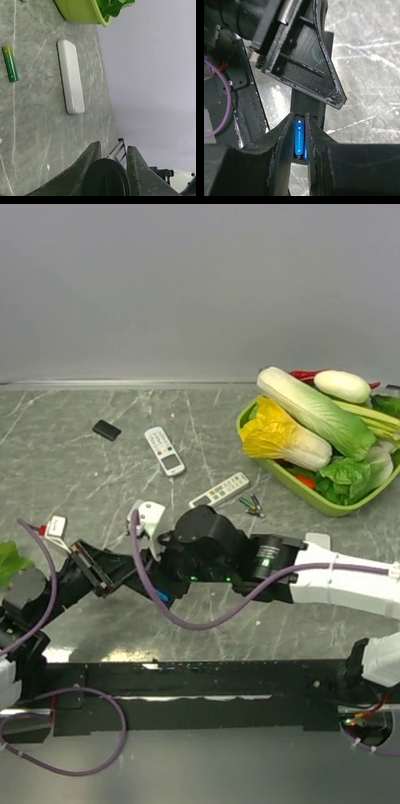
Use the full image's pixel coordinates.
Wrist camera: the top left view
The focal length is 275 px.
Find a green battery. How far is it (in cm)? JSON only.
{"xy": [10, 64], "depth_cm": 33.1}
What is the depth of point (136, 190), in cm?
8.6
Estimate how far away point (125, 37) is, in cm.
79.3
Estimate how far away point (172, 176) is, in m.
0.528
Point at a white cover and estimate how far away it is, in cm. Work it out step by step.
Pixel: (70, 76)
Edges: (65, 39), (76, 114)
Apparent span = √((76 - 65)² + (114 - 39)²) = 76 px
Physical span ≈ 13.4 cm
Distance from the camera = focal length · physical span / apparent span = 275 · 13.4 / 76 = 48.5 cm
